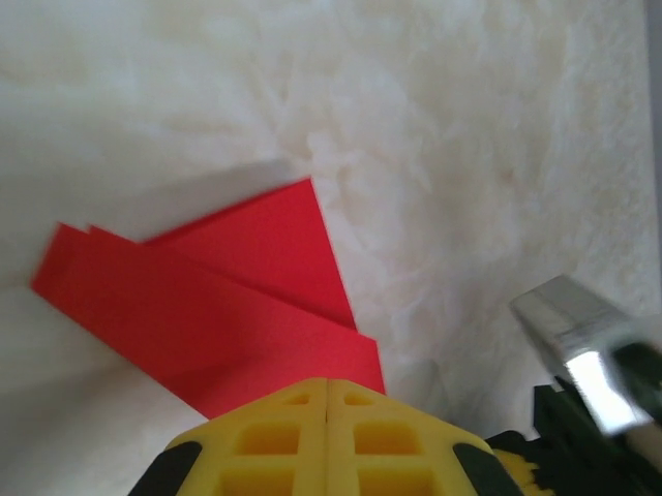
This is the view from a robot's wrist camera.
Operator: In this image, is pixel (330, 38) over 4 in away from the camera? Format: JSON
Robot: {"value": true}
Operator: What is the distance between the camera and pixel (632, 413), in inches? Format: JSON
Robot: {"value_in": 4.4}
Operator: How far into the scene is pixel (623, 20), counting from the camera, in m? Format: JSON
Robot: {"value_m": 0.400}
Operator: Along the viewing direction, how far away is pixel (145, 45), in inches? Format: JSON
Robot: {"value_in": 4.1}
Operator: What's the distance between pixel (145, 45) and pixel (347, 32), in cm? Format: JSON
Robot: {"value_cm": 7.8}
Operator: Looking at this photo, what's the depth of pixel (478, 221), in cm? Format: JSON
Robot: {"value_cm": 21.3}
